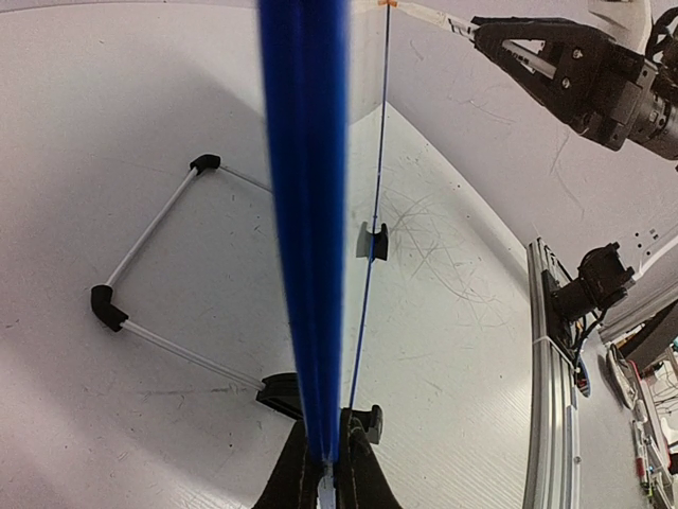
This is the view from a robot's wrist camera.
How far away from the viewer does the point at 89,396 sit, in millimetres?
In this image, the depth of the point at 89,396 is roughly 136 millimetres.
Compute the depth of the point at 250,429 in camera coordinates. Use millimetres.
The point at 250,429 is at a depth of 176 millimetres.
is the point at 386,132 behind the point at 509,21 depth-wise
yes
